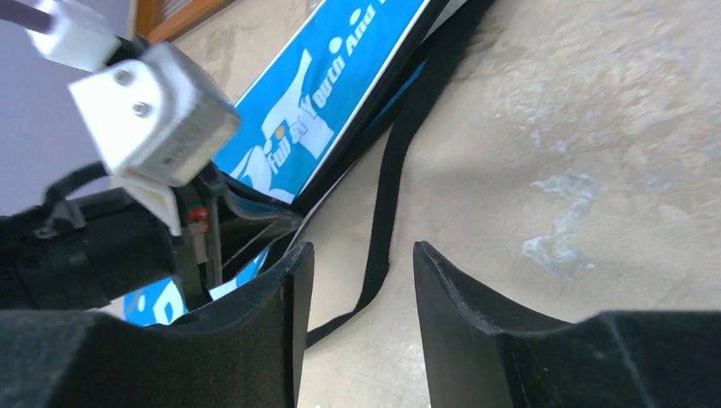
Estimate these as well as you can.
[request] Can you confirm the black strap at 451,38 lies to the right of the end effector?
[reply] Yes
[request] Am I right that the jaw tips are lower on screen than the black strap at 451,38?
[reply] Yes
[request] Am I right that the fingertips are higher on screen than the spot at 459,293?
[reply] Yes
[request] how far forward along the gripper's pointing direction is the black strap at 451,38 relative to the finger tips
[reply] 16.8cm
